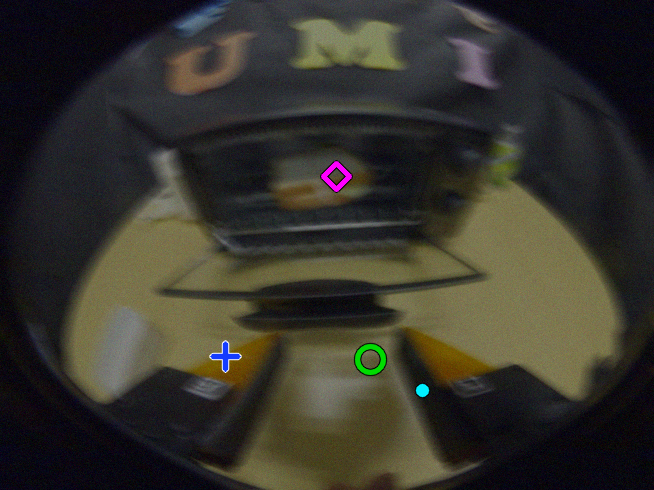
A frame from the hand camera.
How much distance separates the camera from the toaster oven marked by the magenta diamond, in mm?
233mm
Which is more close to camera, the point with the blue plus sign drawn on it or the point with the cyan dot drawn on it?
the point with the cyan dot drawn on it
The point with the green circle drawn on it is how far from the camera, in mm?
179mm
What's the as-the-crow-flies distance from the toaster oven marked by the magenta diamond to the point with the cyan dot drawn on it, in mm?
234mm
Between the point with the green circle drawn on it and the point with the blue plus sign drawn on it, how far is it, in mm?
137mm
